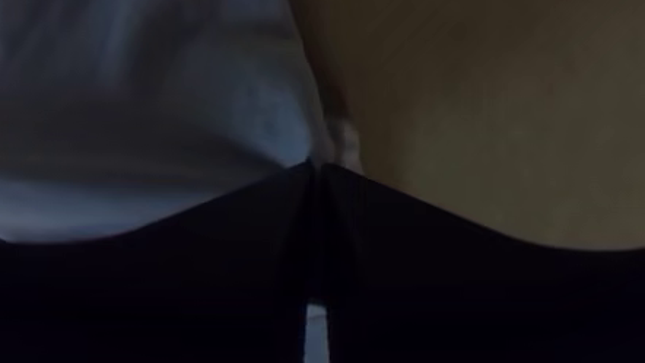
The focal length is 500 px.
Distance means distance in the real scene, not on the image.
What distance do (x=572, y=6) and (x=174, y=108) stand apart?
0.494ft

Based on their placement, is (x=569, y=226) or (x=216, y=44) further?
(x=569, y=226)

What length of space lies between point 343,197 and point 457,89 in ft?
0.356

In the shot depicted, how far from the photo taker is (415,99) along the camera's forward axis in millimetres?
174

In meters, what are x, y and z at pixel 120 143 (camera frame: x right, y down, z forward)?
(-0.065, -0.010, 0.154)

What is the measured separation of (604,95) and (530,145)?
3.8cm

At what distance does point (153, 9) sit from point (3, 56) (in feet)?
0.207

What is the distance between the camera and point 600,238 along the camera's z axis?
184mm

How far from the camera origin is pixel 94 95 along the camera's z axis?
0.155 m

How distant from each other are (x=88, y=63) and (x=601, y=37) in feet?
0.628

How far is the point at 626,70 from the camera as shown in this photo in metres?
0.172

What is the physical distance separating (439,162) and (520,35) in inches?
2.18

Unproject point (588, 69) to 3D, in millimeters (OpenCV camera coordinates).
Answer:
(103, -38, 172)

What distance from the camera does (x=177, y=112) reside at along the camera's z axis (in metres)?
0.156

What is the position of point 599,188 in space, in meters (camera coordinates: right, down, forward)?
(0.109, 0.009, 0.180)

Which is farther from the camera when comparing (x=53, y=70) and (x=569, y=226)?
(x=569, y=226)

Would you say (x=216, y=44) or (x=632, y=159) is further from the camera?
(x=632, y=159)

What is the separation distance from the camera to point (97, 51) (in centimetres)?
15.3

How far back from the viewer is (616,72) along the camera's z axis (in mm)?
172

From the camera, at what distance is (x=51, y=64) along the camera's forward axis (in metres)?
0.154

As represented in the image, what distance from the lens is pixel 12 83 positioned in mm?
154
